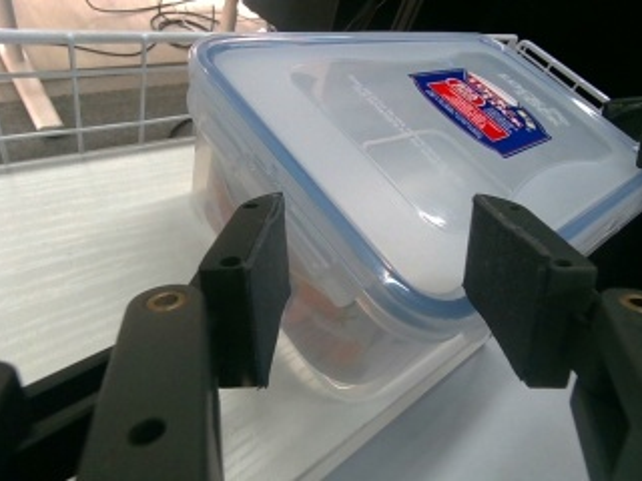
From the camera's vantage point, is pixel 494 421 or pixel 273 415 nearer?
pixel 273 415

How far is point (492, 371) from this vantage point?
0.43 meters

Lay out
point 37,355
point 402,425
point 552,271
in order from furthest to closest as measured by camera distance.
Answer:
point 402,425 → point 37,355 → point 552,271

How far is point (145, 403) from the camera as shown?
0.06 metres

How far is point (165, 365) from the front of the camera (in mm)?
67

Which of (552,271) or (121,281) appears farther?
(121,281)

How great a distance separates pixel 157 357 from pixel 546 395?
1.525 feet

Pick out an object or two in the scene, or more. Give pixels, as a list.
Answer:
- container (406, 151)

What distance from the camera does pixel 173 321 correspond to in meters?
0.08

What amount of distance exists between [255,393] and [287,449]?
4.7 cm

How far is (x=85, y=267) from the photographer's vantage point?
0.36m

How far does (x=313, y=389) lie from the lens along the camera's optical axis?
0.35 meters

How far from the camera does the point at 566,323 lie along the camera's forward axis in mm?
76

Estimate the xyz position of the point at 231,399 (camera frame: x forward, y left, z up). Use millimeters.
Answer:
(323, 65, -117)

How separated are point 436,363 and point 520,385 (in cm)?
10.5

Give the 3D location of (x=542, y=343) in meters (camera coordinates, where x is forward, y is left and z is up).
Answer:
(0.079, -0.042, -0.019)

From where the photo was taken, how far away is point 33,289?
340mm

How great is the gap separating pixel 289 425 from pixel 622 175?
0.890 feet
